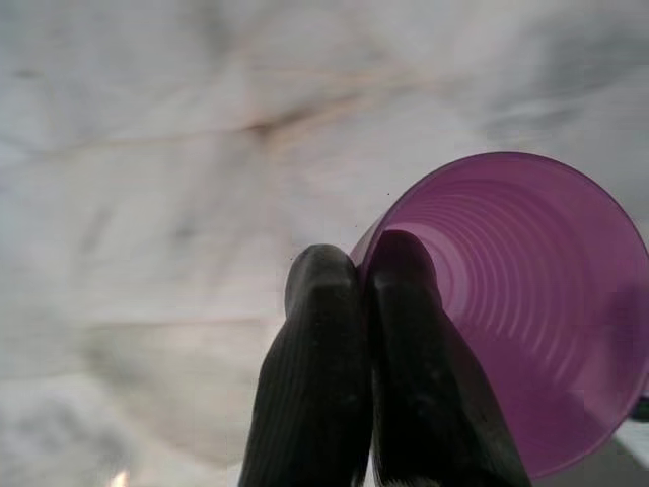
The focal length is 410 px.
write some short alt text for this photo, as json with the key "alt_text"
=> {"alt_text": "black gripper fingers pinching the rim of a purple cup above a pale stone-like surface"}
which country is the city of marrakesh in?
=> morocco
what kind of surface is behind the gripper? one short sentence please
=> it's a pale, marble-like surface with grey and brownish veining.
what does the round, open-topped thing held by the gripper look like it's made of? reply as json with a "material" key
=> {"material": "plastic"}
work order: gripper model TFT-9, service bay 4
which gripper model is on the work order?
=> TFT-9
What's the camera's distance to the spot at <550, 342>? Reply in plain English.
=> 11.2 cm from the camera.
